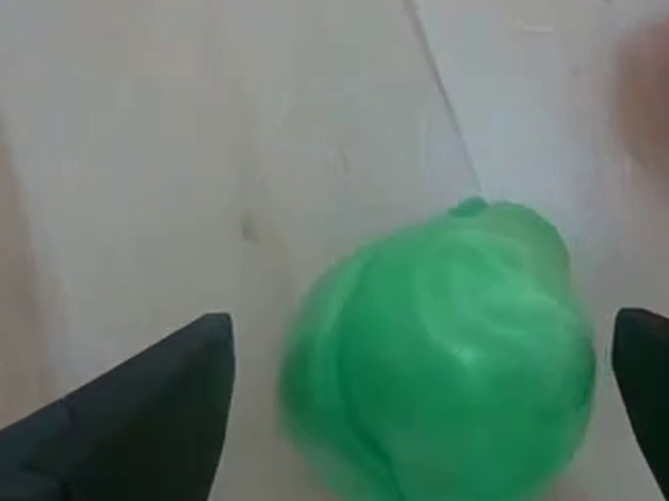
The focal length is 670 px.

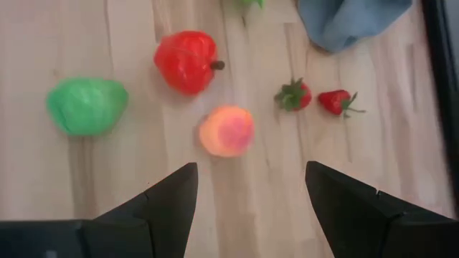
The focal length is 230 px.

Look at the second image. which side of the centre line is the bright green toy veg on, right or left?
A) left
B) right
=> A)
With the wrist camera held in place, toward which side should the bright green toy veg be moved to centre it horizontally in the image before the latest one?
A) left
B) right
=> A)
